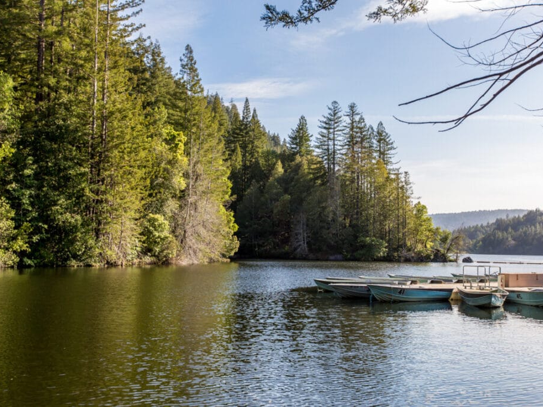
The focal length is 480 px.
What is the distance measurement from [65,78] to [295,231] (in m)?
45.9

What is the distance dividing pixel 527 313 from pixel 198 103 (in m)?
46.4

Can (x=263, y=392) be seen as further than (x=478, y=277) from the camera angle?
No

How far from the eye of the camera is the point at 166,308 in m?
19.9

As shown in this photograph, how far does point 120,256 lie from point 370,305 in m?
25.6

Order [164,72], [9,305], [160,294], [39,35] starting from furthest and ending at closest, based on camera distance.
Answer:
[164,72], [39,35], [160,294], [9,305]

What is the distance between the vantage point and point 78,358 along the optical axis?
460 inches

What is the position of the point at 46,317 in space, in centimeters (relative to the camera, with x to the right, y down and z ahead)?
(-774, 393, 1655)

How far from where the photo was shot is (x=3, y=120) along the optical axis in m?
33.3

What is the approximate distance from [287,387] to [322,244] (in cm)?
6737

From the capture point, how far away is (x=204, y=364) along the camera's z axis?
1168cm

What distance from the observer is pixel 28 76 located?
40.4 metres

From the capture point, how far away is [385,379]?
10.9m

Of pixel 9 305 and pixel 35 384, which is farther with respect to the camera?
pixel 9 305

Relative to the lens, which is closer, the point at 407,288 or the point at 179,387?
the point at 179,387

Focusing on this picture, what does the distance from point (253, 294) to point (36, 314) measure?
39.6 ft

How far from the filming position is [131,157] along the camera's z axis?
4255 cm

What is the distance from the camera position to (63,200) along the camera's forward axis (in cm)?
3786

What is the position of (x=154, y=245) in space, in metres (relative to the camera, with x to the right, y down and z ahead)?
(-11.53, 4.16, 47.00)

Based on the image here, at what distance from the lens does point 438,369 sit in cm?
1193

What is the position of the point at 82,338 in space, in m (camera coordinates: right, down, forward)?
(-5.42, 3.89, 13.77)

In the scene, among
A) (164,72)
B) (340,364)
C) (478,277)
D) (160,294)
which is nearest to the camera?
(340,364)

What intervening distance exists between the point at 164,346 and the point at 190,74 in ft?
174
